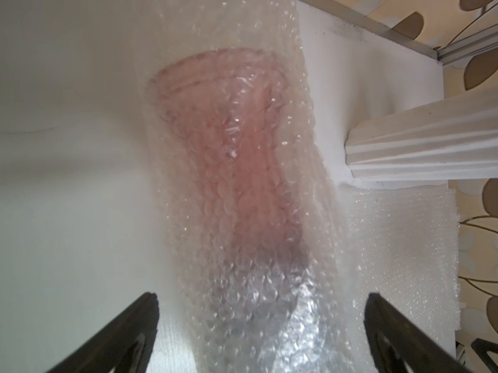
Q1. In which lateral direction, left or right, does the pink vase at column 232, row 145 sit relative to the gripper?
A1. It's left for the pink vase at column 232, row 145.

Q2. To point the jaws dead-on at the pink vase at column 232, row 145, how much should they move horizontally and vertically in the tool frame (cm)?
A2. It's 1.5 cm to the left and 5.7 cm up.

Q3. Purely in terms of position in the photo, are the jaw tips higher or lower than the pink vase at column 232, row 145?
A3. In the photo, the jaw tips appear lower than the pink vase at column 232, row 145.

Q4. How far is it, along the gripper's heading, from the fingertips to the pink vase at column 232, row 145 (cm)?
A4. Estimated 4.2 cm.

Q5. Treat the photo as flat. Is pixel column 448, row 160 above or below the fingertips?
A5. Pixel column 448, row 160 appears above the fingertips in the photo.

